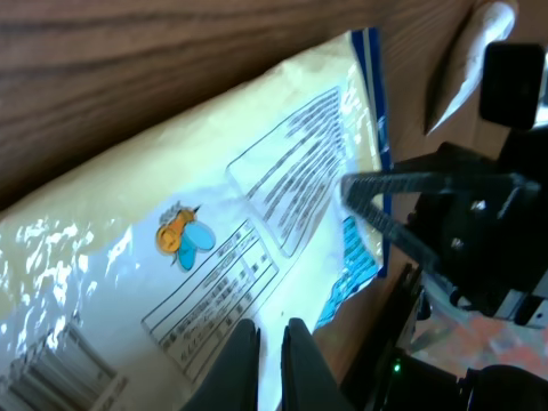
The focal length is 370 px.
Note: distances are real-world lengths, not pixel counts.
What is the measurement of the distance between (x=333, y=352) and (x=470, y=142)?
545 millimetres

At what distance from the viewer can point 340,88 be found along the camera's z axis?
168 mm

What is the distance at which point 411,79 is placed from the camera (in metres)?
0.32

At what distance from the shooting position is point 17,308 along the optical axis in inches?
3.04

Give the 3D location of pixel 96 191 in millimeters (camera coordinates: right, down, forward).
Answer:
(-44, -3, 90)

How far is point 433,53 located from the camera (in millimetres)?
364

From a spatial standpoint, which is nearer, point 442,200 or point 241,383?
point 241,383

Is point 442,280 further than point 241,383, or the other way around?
point 442,280

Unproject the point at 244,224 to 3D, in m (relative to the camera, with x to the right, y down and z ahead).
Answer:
(-0.010, 0.006, 0.125)

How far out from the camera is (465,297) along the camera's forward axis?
0.634 ft

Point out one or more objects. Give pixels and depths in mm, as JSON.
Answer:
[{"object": "packet", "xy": [128, 230], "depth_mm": 95}]

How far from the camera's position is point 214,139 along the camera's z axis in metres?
0.12

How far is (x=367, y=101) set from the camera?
181mm

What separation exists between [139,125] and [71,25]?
3.1 centimetres

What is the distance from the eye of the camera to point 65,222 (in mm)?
85

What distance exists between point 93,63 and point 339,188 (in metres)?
0.12

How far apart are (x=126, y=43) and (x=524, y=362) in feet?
3.99

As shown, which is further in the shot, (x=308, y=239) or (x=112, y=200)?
(x=308, y=239)
